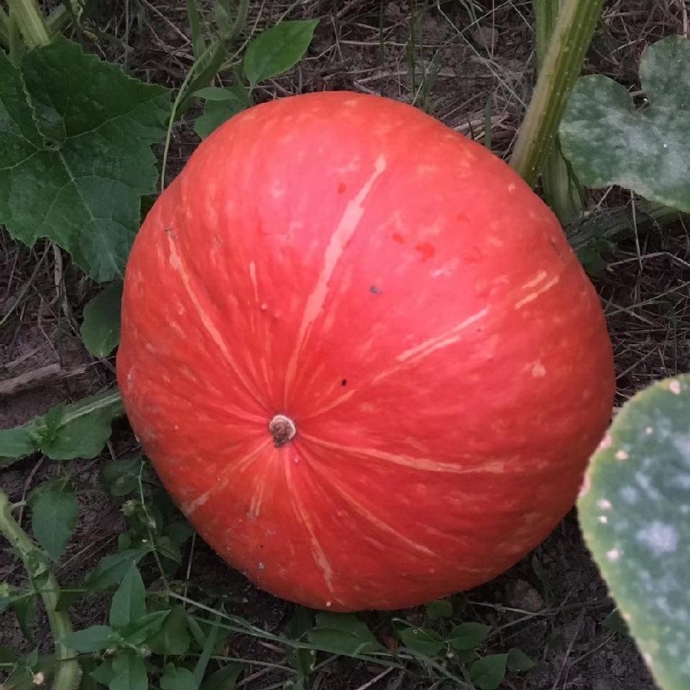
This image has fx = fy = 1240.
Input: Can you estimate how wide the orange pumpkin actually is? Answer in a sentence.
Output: The orange pumpkin has a width of 285mm.
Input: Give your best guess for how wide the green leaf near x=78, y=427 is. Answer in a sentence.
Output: To grasp the green leaf near x=78, y=427, the gripper must open about 37mm.
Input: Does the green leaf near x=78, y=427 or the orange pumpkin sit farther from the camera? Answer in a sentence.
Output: Given the green leaf near x=78, y=427 and the orange pumpkin, the farther one from the lens is the green leaf.
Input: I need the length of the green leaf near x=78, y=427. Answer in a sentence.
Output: The longest visible dimension of the green leaf near x=78, y=427 is 58mm.
